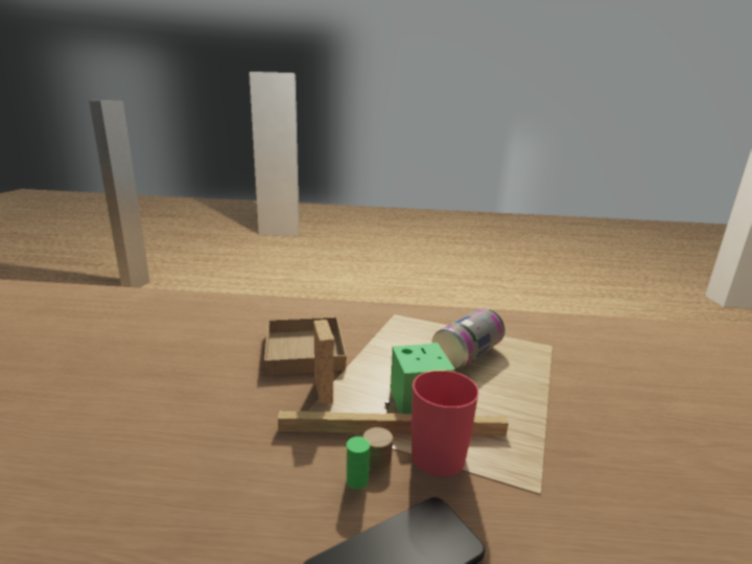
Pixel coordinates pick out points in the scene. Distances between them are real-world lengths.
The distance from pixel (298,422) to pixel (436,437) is 0.173 meters.
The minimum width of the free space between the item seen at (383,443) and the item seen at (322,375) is 0.097 meters.
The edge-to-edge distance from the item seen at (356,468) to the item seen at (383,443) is 0.011 meters.
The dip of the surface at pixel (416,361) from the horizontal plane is 1 degree.
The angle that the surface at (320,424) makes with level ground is 89 degrees.
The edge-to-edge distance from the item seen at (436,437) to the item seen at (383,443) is 0.021 meters.
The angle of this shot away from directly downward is 69 degrees.
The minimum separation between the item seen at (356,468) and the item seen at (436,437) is 0.054 meters.
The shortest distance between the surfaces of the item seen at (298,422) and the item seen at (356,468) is 0.063 meters.
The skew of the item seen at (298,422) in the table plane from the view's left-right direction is 1 degree.
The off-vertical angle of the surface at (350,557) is 90 degrees.
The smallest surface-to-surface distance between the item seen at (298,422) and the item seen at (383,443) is 0.024 meters.
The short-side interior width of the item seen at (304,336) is 0.116 meters.
